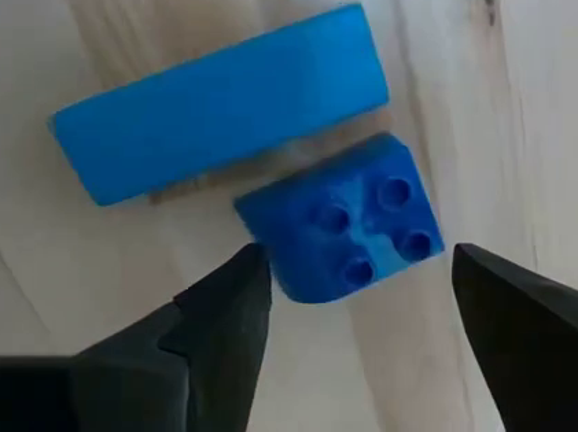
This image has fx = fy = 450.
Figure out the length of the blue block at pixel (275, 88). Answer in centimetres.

Approximately 7.3 cm.

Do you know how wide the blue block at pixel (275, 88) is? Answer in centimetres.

Approximately 2.4 cm.

